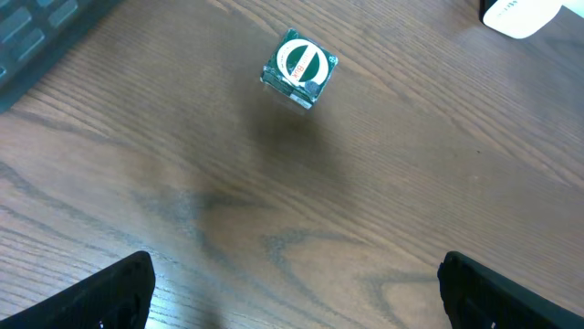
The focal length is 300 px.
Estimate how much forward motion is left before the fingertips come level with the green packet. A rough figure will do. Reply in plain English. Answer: The remaining forward travel before the fingers are even with the green packet is 25 cm.
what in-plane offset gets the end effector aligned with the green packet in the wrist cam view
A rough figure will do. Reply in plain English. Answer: For the TCP to aim directly at the green packet, the required in-plane correction is 1 cm right and 3 cm up.
